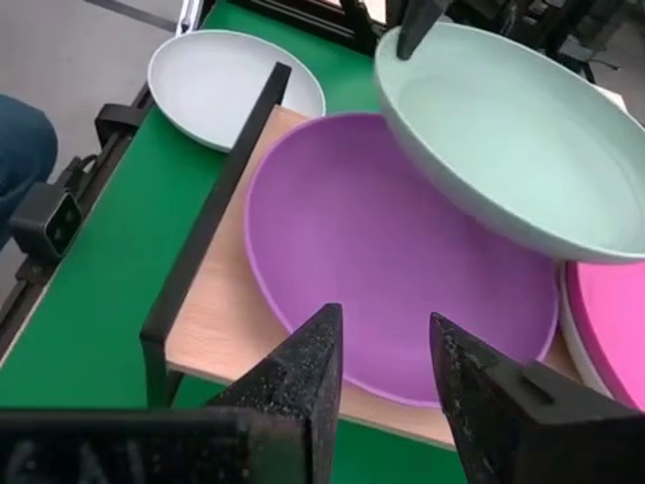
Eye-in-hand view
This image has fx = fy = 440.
Input: Can you tell if the spot at (362, 409) is closer to the camera than the spot at (336, 90)? (Y/N)
Output: Y
Input: Can you tell me which is farther away, the spot at (239, 97) or the spot at (492, 244)?
Output: The spot at (239, 97) is further away.
Input: Give me the range from the camera to the spot at (458, 124).
Output: The spot at (458, 124) sits about 266 millimetres away.
